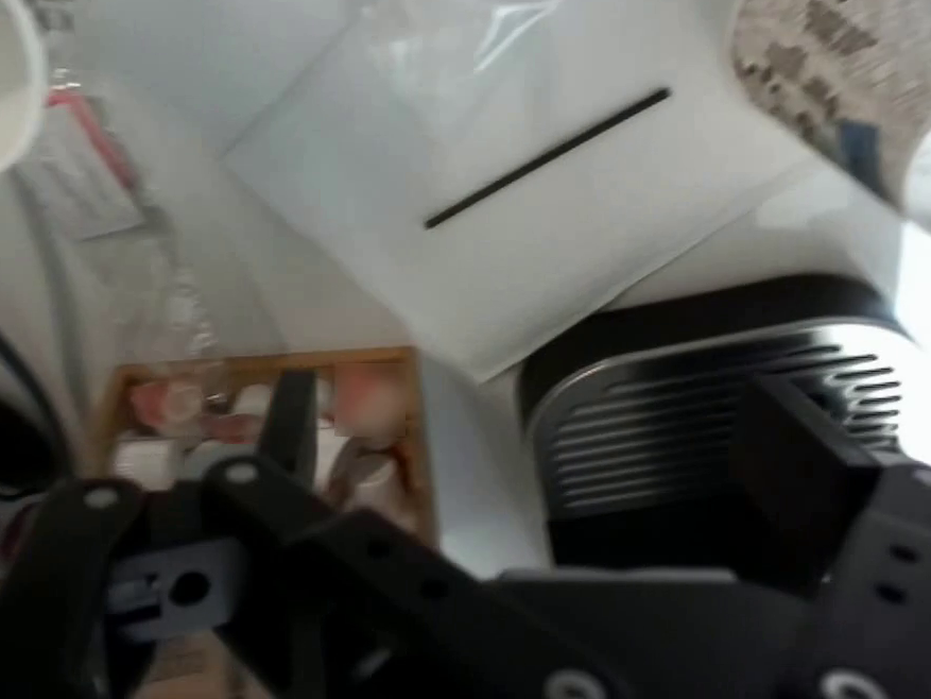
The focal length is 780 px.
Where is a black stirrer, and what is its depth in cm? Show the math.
Pixel: (546, 157)
Edge pixels: (423, 225), (669, 89)
Apparent size = sqrt((669 - 423)^2 + (225 - 89)^2) = 281 px
Real size: about 12.1 cm
Depth = focal length * real size / apparent size = 780 * 12.1 / 281 = 33.6 cm
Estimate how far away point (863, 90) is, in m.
0.226
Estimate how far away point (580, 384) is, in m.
0.385
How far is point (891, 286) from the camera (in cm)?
38.8
